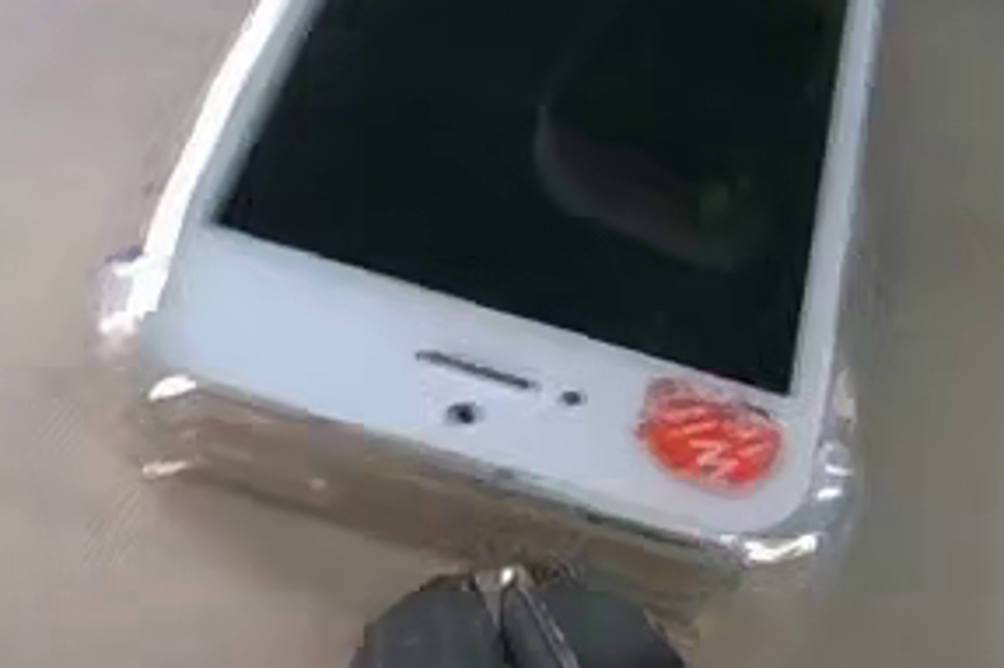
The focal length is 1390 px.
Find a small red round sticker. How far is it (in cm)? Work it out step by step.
Location: (708, 438)
Edges: (642, 418), (775, 460)
Apparent size = √((775 − 642)² + (460 − 418)²) = 139 px
True size ≈ 1.1 cm
Distance = focal length × true size ÷ apparent size = 1390 × 1.1 ÷ 139 = 11.0 cm
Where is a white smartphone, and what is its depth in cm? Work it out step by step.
Location: (508, 204)
Edges: (261, 2), (857, 156)
Apparent size = √((857 − 261)² + (156 − 2)²) = 616 px
True size ≈ 5.9 cm
Distance = focal length × true size ÷ apparent size = 1390 × 5.9 ÷ 616 = 13.3 cm
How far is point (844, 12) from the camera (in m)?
0.141
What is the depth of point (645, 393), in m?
0.113
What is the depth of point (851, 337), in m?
0.138
